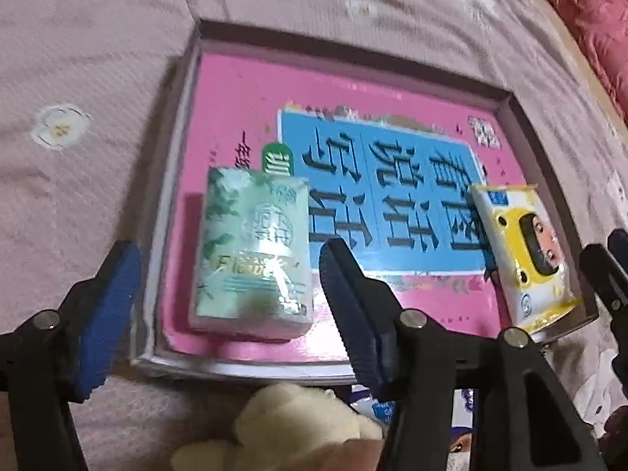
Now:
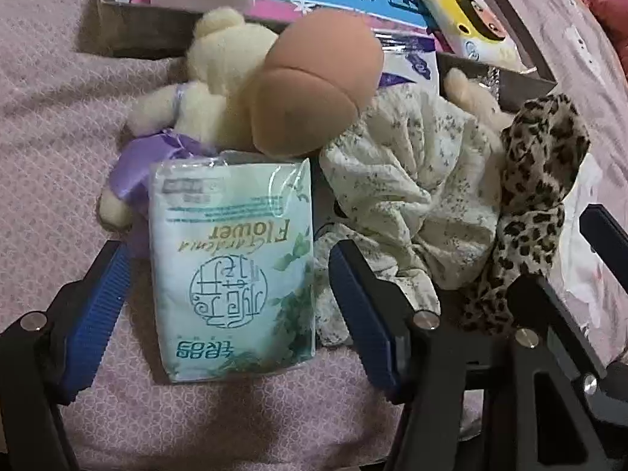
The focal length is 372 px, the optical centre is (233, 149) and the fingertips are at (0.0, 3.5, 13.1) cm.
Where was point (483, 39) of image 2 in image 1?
[539, 280]
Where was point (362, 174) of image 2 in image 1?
out of view
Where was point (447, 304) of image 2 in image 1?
out of view
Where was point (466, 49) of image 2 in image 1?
[521, 306]
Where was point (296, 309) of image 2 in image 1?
out of view
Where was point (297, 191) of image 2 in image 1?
out of view
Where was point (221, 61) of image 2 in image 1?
[275, 439]
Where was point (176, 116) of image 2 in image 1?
out of view
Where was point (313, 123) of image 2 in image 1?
out of view
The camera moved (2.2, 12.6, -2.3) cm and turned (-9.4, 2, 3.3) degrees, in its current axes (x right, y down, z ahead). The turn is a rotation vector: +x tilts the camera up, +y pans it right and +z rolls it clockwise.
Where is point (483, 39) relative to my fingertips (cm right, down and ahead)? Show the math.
Match in image 1: (539, 280)
Lens distortion: too large to triangulate
Depth ≈ 21.6 cm
Right of the camera ≈ 18.2 cm
Down from the camera ≈ -8.0 cm
From the fingertips = (right, down, depth) − fingertips = (18.2, -8.0, 21.6) − (0.0, 3.5, 13.1) = (18.2, -11.5, 8.5) cm
Between the fingers? no
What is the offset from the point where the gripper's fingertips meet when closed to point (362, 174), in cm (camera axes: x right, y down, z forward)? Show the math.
Match in image 1: out of view, so can't triangulate
Depth ≈ 12.5 cm
Right of the camera ≈ 4.6 cm
Down from the camera ≈ 0.9 cm
From the fingertips = (right, down, depth) − fingertips = (4.6, 0.9, 12.5) − (0.0, 3.5, 13.1) = (4.6, -2.6, -0.6) cm
Between the fingers? no
